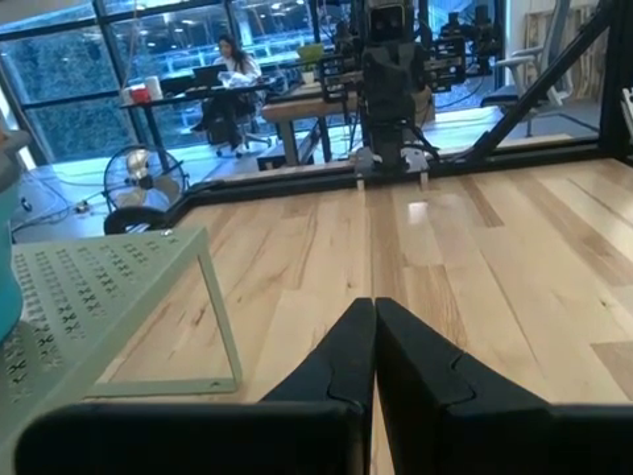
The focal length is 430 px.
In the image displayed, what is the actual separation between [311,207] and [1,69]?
16.863ft

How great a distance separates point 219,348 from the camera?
38.8 centimetres

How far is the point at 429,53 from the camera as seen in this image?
0.526m

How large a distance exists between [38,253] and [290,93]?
2222mm

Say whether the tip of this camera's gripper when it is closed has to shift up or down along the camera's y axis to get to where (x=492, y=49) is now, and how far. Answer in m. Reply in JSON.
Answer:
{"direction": "up", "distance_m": 0.257}

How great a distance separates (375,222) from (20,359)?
1.518 feet

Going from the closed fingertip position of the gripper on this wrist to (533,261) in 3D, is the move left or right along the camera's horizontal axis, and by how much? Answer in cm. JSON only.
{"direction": "right", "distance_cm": 20.7}

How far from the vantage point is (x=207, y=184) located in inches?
32.95

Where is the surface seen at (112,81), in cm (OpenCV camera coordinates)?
(-200.9, -154.5, 433.1)

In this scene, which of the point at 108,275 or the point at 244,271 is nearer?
the point at 108,275

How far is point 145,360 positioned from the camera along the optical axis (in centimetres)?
39.0

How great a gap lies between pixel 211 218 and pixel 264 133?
3380 mm

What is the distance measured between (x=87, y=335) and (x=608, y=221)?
529 millimetres

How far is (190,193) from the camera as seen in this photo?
809 millimetres

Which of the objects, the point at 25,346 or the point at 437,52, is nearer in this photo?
the point at 25,346

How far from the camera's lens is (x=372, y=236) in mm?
549

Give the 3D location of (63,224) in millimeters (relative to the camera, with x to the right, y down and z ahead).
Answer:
(-2097, -103, 3656)

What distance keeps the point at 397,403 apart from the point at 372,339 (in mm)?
13

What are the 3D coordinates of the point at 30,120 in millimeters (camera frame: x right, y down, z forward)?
(-2983, -1221, 4619)

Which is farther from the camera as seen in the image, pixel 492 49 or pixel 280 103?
pixel 280 103

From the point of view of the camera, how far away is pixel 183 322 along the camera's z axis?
17.25 inches

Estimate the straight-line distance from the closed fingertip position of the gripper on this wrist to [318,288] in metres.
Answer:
0.346

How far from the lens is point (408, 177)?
0.723 m

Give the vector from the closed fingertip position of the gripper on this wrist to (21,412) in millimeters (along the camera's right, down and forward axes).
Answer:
(-115, 39, 39)

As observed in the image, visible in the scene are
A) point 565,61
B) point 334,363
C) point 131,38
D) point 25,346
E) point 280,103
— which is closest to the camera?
point 334,363

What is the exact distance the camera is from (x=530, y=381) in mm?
288

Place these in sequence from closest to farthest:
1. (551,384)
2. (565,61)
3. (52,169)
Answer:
(551,384)
(565,61)
(52,169)
